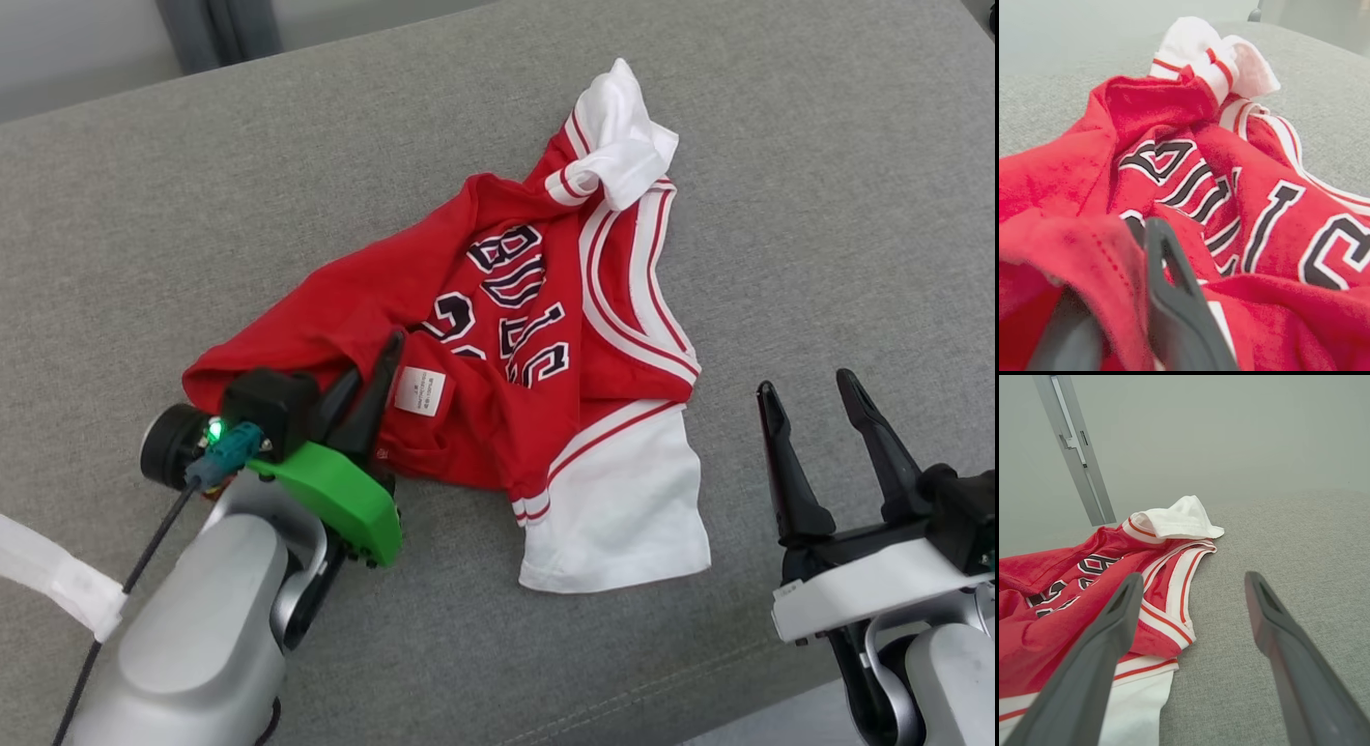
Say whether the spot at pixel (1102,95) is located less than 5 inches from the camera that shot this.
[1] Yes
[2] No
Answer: 2
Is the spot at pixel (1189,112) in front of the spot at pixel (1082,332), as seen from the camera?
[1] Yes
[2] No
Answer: 2
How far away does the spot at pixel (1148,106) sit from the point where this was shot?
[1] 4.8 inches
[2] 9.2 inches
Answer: 2
